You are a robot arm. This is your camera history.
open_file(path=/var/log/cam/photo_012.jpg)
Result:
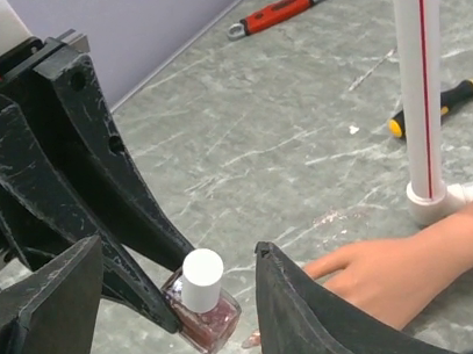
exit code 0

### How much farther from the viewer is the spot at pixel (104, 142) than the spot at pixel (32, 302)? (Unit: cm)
12.2 cm

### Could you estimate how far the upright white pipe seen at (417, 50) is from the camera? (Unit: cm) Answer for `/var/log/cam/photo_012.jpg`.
32.9 cm

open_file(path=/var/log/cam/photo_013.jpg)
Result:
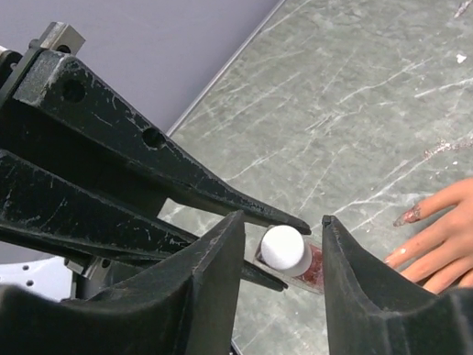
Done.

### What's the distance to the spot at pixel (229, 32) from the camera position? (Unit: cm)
71.2 cm

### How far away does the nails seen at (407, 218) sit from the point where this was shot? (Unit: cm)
37.4 cm

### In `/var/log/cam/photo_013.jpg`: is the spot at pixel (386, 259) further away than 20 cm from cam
yes

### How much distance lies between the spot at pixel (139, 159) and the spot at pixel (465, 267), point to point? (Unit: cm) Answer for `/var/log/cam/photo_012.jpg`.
42.3 cm

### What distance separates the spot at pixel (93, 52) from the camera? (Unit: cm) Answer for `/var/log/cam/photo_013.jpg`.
62.8 cm

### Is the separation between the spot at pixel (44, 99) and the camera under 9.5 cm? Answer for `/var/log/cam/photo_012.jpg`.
no

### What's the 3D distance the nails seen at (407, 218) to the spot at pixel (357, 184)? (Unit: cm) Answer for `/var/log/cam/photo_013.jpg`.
9.5 cm

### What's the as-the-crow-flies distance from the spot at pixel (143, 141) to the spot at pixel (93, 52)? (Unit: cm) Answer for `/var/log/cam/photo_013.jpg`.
53.0 cm

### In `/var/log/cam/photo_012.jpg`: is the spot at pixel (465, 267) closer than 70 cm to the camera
yes

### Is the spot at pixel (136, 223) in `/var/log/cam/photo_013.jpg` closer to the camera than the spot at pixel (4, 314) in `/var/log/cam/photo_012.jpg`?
no

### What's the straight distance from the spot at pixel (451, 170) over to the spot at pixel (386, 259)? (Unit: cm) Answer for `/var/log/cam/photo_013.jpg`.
12.5 cm

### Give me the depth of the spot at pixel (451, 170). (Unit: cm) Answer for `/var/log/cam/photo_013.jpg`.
39.8 cm

